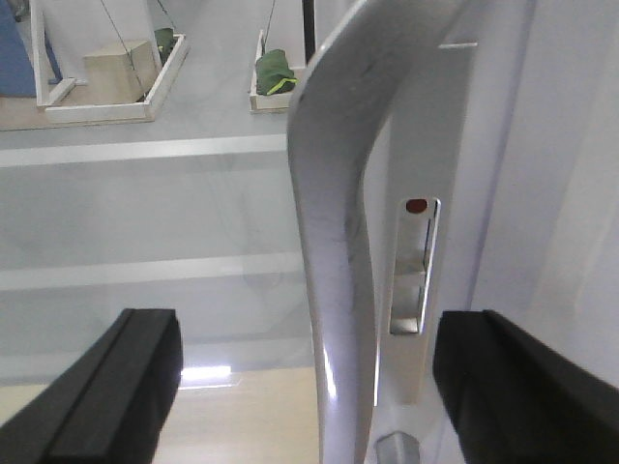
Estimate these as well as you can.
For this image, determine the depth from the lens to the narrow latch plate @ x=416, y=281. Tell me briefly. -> Maybe 23.6 cm.
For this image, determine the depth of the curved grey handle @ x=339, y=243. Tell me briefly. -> Maybe 15.5 cm.
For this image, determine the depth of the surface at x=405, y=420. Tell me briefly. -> Maybe 30.7 cm.
